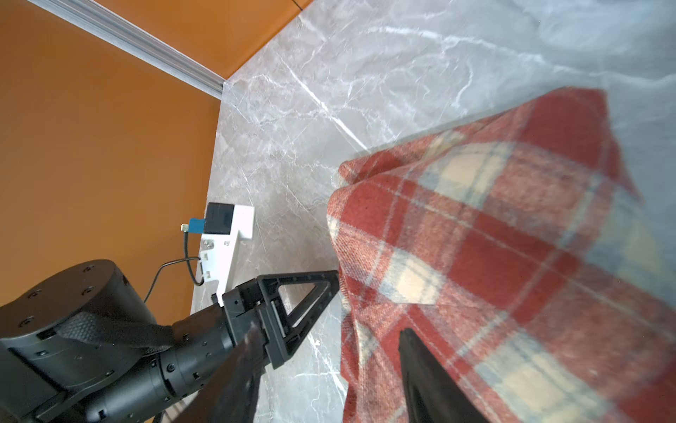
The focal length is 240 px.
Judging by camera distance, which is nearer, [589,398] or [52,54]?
[589,398]

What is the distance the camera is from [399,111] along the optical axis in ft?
0.86

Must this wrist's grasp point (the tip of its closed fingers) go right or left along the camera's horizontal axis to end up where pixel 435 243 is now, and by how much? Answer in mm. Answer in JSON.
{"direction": "right", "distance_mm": 72}

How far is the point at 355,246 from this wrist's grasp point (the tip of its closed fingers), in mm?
107

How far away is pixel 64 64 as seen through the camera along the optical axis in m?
0.47

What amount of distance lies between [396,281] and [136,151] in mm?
626

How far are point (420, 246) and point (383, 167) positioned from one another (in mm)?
88

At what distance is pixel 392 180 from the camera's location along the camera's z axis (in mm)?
178

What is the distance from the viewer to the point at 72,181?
1.503 ft

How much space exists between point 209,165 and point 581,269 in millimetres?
708

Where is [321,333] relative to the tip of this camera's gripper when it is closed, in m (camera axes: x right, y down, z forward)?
(-0.009, 0.093, 0.188)

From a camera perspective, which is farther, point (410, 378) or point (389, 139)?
point (389, 139)

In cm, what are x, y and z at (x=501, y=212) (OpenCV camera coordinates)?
(9.8, 0.4, 13.6)

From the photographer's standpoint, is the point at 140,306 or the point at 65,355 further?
the point at 140,306

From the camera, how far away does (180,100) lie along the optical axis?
617mm

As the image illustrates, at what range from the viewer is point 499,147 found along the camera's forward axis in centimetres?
14.1

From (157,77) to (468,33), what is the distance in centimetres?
67.7

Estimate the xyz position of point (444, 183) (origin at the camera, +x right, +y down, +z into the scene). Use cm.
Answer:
(7.4, -1.3, 15.3)

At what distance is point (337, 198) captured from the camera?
0.21 m

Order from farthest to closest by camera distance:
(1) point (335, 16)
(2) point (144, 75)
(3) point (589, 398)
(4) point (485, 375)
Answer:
(2) point (144, 75) > (1) point (335, 16) > (4) point (485, 375) > (3) point (589, 398)

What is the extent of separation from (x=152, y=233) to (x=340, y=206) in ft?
1.75

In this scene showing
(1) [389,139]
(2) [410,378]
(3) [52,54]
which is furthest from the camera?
(3) [52,54]

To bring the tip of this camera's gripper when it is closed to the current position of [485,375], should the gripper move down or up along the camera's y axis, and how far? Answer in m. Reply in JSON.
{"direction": "down", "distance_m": 0.051}

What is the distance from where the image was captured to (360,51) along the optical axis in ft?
1.05

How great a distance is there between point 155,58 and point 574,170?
0.78m

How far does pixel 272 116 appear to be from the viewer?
0.44 m

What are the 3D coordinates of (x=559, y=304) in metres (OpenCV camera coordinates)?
(0.121, 0.049, 0.124)
